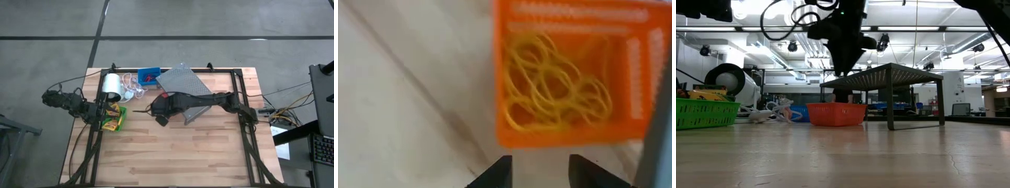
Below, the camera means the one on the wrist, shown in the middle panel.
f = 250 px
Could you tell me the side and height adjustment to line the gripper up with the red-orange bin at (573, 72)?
right by 3.7 centimeters and up by 2.2 centimeters
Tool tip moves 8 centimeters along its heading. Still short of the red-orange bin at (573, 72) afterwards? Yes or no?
yes
